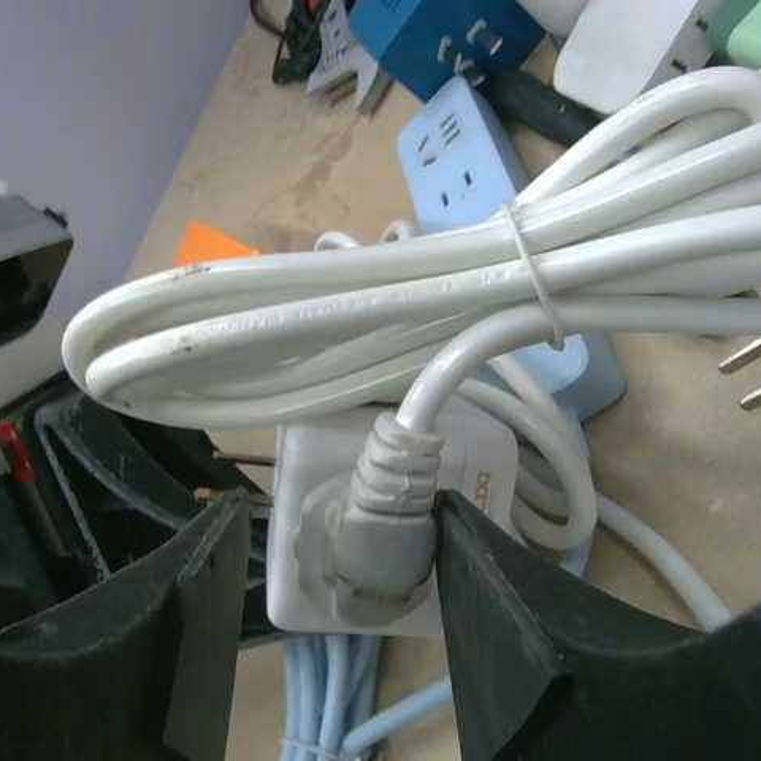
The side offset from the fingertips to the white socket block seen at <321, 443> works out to 4 mm left.
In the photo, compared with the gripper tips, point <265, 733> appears lower.
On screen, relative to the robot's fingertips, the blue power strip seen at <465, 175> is higher.
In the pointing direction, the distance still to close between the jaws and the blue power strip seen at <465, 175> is 171 mm.
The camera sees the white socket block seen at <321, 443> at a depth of 146 mm.
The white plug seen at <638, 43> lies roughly 196 mm from the fingertips.
